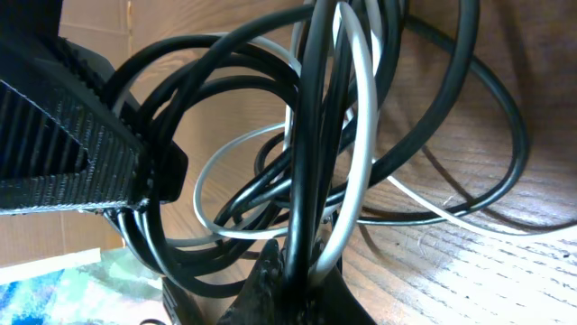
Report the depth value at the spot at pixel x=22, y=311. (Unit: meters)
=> 0.750 meters
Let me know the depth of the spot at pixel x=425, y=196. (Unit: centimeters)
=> 14.2 centimeters
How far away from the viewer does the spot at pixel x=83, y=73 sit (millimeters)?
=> 98 millimeters
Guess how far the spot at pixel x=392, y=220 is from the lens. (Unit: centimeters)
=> 15.6 centimeters
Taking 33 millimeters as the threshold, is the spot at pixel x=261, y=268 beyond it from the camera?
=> yes
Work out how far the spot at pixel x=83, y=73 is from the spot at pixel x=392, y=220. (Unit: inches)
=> 5.9 inches
